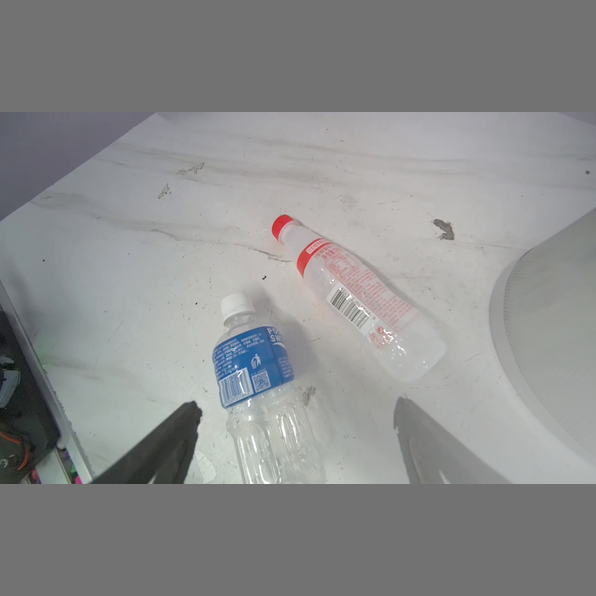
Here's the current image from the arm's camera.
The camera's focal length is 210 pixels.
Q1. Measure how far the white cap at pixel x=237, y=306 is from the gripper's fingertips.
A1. around 11.7 centimetres

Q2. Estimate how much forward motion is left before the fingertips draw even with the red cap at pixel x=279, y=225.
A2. around 18.8 centimetres

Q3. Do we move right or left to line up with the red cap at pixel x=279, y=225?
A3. left

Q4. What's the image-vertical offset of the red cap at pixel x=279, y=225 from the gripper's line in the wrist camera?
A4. 4.5 centimetres up

